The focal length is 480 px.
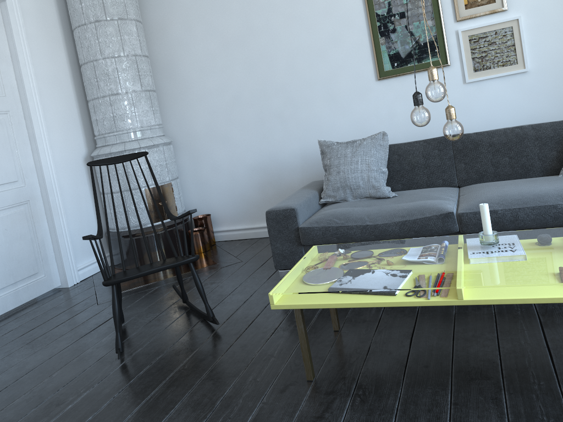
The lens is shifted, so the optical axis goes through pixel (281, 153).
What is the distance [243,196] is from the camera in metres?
4.50

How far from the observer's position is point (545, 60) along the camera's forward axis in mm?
3491

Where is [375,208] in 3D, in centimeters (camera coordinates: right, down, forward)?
(60, 35, 311)

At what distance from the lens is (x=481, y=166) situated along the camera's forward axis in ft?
10.9

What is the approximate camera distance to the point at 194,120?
15.0 feet

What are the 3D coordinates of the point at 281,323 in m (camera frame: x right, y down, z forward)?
(0.00, 0.89, 2.53)

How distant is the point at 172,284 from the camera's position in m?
3.55

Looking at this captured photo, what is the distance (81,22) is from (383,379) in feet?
12.0

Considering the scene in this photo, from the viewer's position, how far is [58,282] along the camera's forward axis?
3983 millimetres

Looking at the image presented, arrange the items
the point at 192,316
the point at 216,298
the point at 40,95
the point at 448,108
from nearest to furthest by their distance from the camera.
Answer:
1. the point at 448,108
2. the point at 192,316
3. the point at 216,298
4. the point at 40,95

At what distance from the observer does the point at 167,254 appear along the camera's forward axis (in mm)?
4226

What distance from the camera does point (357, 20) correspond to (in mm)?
3926

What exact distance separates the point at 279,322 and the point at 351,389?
2.50ft

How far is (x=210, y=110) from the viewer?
451 cm

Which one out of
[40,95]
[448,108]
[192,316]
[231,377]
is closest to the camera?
[448,108]

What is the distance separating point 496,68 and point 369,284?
7.71m

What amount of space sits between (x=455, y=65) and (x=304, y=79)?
3.99 feet

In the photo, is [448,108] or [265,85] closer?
[448,108]

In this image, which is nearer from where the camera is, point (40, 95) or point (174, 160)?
point (40, 95)

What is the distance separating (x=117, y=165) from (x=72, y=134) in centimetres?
55

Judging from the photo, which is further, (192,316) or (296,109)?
(296,109)

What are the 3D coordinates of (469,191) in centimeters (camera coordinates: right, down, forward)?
(122, 25, 315)

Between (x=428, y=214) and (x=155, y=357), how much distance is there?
167 cm
